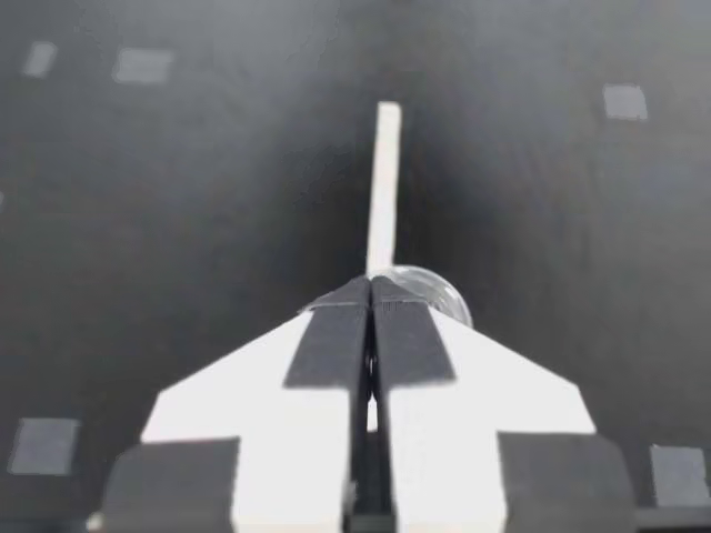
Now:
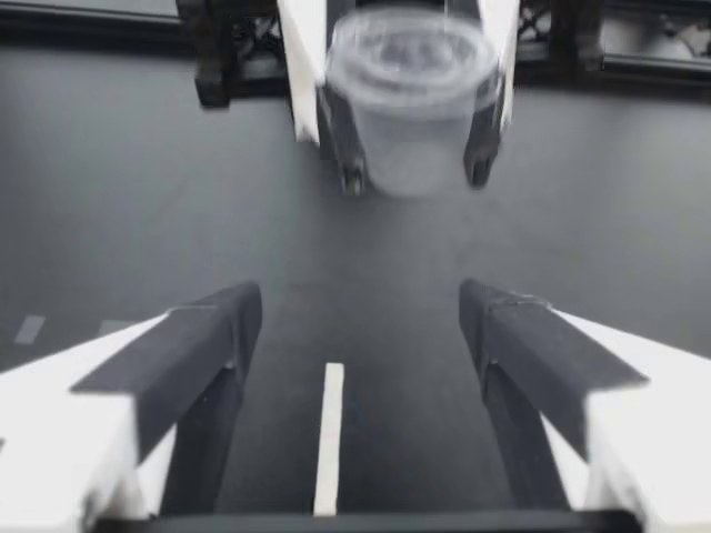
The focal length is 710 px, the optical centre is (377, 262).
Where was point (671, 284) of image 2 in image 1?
out of view
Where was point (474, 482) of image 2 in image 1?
[545, 237]
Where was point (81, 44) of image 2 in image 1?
out of view
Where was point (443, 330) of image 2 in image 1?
[515, 63]
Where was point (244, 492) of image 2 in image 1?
[290, 242]
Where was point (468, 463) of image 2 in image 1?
[539, 217]
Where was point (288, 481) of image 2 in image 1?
[337, 232]
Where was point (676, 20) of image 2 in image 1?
out of view
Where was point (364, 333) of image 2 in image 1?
[422, 66]
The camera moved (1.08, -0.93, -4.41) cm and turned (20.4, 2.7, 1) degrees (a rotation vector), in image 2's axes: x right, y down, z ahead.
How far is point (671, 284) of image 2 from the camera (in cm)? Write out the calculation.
In image 1: out of view, so can't triangulate
Depth by eye: about 41.6 cm
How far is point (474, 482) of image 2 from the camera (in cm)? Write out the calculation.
In image 1: (545, 237)
Lens distortion: small
Without the rotation = (545, 237) rotated by (-20.4, -2.7, -1) degrees = (519, 494)
Disparity in x = 519 - 474 = 45 px
Pixels from centre = 519 - 377 = 142 px
Depth = (focal length * move right - pixels from centre * move ahead) / disparity = (710 * 1.08 - 142 * (-4.41)) / 45 = (766.8 - (-626.22)) / 45 = 1393.02 / 45 = 31.0 cm
